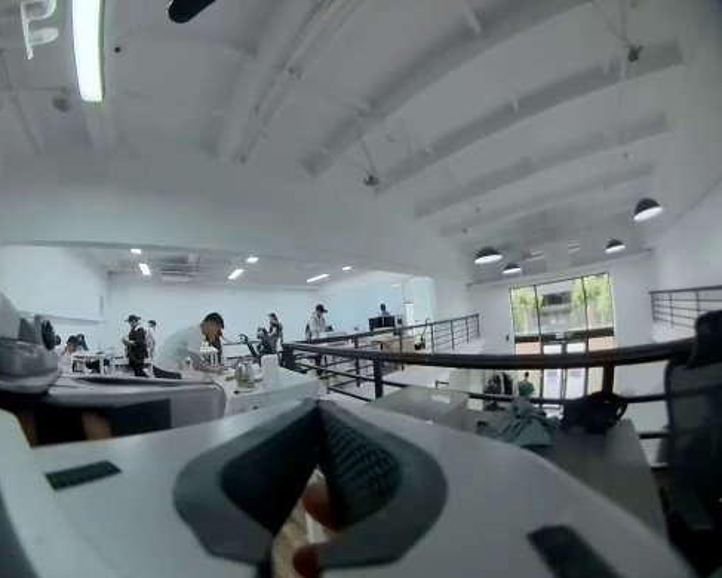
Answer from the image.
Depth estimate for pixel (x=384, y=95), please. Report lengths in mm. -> 2101
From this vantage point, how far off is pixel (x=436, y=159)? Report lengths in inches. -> 130.2
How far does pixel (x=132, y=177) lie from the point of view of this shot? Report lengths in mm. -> 1552
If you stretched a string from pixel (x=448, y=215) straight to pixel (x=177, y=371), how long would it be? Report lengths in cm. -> 604.4
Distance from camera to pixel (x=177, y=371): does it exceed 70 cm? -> Yes
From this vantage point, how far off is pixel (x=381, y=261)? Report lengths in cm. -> 431.5
